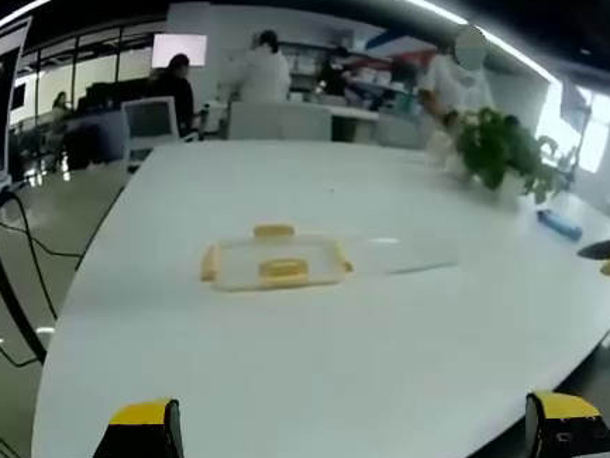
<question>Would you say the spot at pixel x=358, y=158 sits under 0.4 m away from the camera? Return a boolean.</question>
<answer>false</answer>
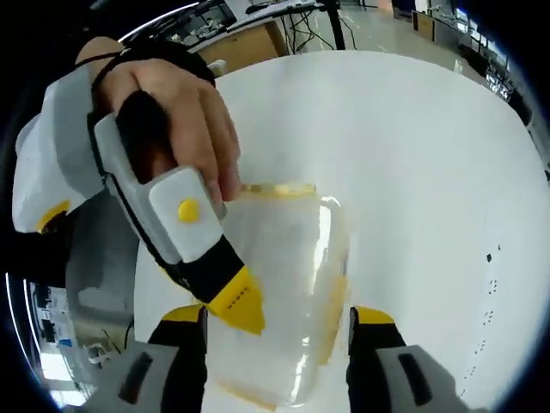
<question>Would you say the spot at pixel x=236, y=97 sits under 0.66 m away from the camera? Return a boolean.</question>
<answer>true</answer>
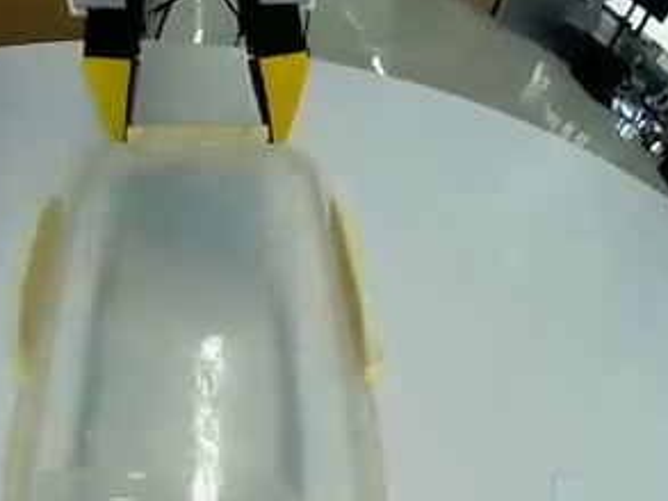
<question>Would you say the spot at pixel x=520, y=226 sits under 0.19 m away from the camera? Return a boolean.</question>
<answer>false</answer>
